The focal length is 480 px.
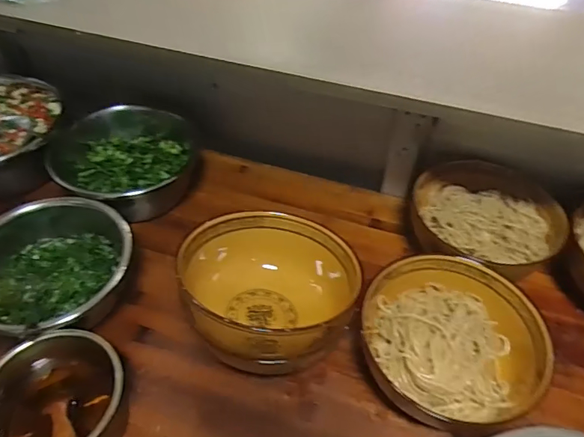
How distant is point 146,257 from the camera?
0.679 metres

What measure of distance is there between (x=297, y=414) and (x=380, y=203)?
371mm

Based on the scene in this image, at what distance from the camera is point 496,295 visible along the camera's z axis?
0.557 m

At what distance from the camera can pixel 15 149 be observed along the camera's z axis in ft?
2.340

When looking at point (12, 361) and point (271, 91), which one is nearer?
point (12, 361)

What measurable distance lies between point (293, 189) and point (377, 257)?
0.627ft

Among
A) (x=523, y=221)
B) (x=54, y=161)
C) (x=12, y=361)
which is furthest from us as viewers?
(x=54, y=161)

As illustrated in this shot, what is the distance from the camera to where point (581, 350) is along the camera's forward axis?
0.598m

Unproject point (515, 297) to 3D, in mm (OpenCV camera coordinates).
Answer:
(255, 90, 542)

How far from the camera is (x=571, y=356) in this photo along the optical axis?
603 mm

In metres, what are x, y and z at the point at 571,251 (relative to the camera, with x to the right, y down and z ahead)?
(0.358, 0.043, 0.608)

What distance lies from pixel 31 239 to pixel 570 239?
2.335 ft

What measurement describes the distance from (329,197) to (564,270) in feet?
1.167

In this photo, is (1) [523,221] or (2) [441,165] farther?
(2) [441,165]

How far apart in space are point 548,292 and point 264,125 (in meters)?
0.500

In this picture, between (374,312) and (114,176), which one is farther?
(114,176)

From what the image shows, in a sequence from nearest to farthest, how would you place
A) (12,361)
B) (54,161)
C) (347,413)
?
(12,361), (347,413), (54,161)

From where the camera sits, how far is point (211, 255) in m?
0.543

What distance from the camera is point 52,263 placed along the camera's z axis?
0.589 meters

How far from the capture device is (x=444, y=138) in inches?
27.10

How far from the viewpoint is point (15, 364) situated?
478mm

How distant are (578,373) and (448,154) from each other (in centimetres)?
32.9

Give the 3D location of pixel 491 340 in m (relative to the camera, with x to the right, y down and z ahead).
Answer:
(0.229, 0.140, 0.546)
